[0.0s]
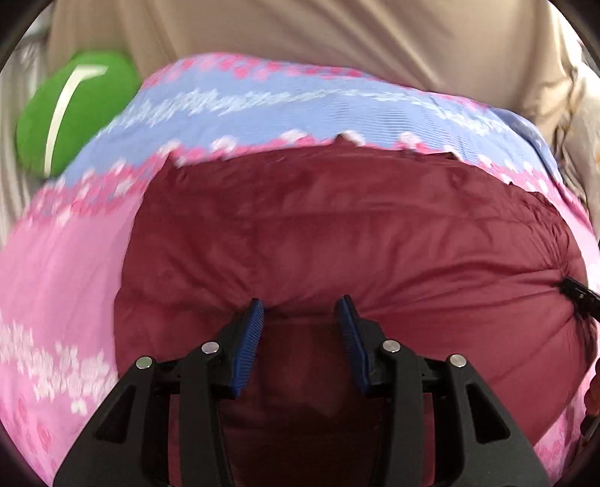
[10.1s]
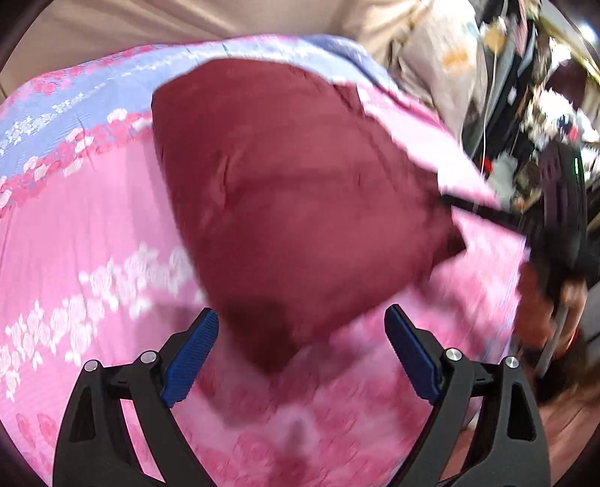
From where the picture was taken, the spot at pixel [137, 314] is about 0.14 m away.
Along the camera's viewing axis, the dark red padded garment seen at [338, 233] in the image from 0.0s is 0.15 m out.
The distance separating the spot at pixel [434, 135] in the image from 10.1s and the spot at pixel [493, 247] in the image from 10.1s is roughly 0.39 m.
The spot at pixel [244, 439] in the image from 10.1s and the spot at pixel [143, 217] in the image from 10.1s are 0.21 m apart.
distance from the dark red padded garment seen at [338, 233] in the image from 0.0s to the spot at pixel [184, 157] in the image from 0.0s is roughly 0.27 m
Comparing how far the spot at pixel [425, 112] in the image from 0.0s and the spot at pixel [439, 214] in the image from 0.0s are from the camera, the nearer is the spot at pixel [439, 214] in the image from 0.0s.
